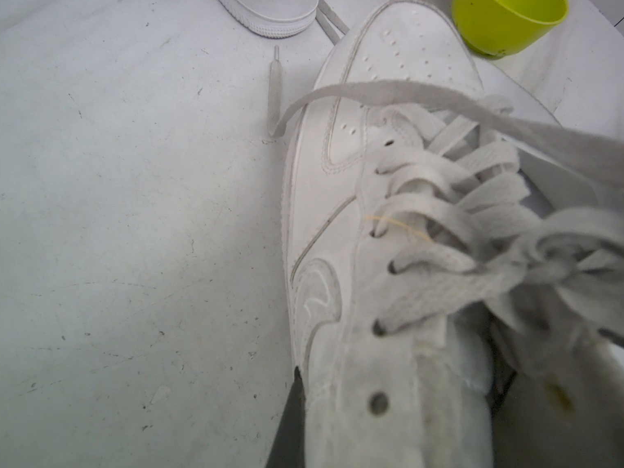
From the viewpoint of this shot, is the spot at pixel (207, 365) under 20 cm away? Yes
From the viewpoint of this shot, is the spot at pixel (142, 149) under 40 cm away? Yes
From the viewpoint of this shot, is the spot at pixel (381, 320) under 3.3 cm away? No
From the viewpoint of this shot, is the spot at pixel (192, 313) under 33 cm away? Yes
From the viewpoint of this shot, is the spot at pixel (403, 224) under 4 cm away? No
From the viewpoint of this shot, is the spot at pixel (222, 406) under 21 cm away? Yes
